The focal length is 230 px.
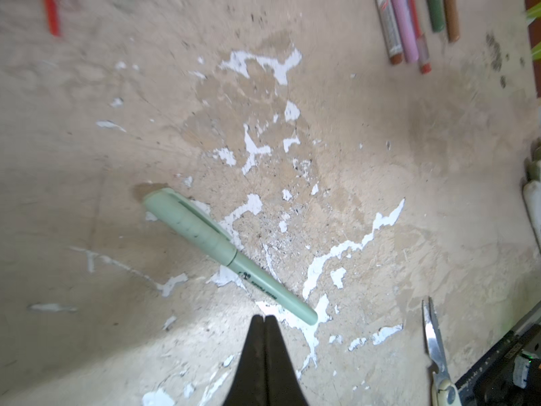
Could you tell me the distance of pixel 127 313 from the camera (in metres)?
0.118

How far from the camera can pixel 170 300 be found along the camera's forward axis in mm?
128

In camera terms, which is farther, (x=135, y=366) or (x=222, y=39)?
(x=222, y=39)

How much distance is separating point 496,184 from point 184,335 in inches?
16.71

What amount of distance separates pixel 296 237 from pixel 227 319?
0.070 metres

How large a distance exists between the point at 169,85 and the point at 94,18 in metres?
0.045

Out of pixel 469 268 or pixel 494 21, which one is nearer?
pixel 469 268

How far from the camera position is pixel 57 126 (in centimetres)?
10.8

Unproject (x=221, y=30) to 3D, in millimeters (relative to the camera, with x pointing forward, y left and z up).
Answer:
(150, 33, 107)

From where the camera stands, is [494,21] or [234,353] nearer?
[234,353]

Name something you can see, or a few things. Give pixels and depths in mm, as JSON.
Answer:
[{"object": "pale green pen", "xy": [221, 253], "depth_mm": 141}]

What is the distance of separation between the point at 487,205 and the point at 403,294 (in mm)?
198

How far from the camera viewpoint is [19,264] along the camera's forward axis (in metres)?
0.099

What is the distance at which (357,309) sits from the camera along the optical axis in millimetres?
195

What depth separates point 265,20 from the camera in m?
0.166

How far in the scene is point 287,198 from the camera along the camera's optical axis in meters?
0.167

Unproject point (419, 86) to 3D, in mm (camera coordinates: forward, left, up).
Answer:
(253, -162, 119)

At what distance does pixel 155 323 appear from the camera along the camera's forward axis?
0.406ft
